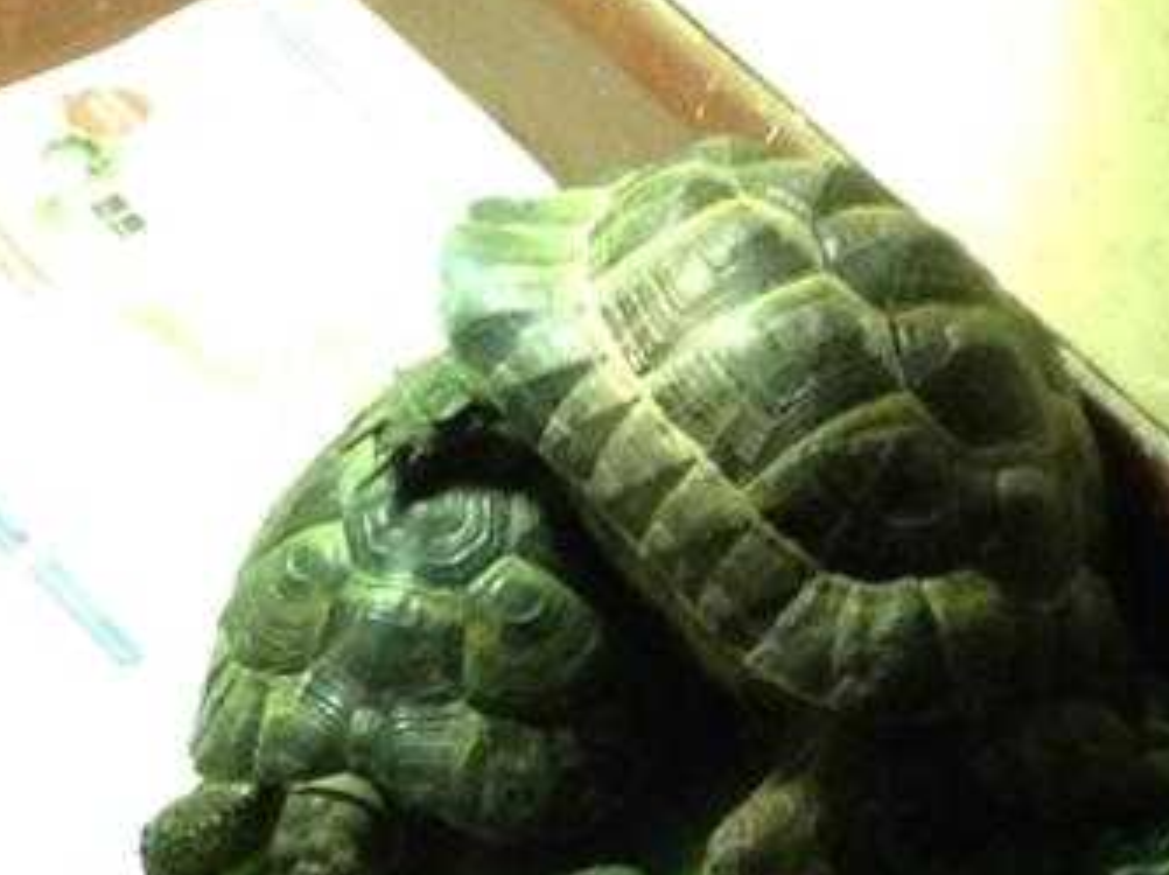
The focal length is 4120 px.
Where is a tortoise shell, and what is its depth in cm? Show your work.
Position in the image: (796, 428)
Opposite edges: (481, 204), (1118, 659)
Apparent span = √((1118 - 481)² + (659 - 204)²) = 783 px
Actual span ≈ 18.4 cm
Depth = focal length · actual span / apparent span = 4120 · 18.4 / 783 = 96.8 cm
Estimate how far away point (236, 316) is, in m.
1.192
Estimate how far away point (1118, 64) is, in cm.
98.2
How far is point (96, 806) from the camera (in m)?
1.059
